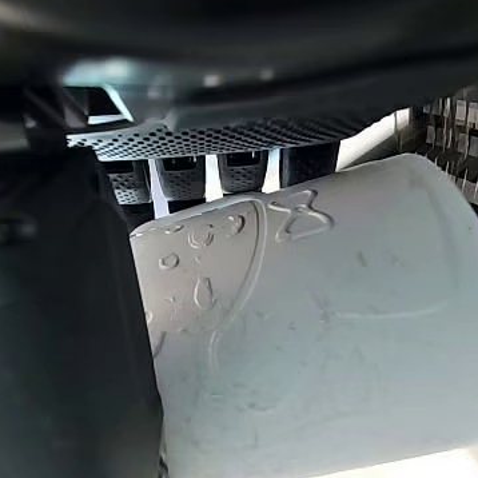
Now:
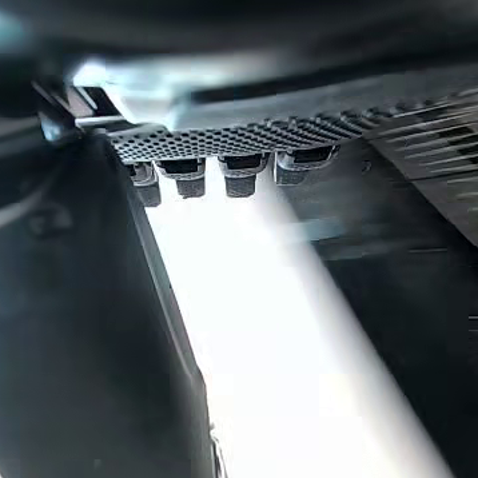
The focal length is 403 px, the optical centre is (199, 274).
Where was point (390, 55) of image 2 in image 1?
on the gripper
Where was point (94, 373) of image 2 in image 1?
on the gripper
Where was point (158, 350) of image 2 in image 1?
on the gripper
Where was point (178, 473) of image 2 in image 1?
on the gripper
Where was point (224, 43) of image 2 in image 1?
on the gripper
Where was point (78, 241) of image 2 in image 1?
on the gripper
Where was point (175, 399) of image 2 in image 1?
on the gripper
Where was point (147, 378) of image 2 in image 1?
on the gripper
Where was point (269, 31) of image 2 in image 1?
on the gripper
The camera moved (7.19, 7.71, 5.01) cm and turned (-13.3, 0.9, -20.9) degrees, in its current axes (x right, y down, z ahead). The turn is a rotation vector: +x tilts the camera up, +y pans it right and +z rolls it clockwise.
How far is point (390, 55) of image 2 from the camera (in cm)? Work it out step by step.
Same point in image 1: it moves with the camera, so can't triangulate
Depth by eye: about 4.7 cm
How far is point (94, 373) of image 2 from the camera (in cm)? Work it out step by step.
Same point in image 1: it moves with the camera, so can't triangulate
Depth by eye: about 5.5 cm
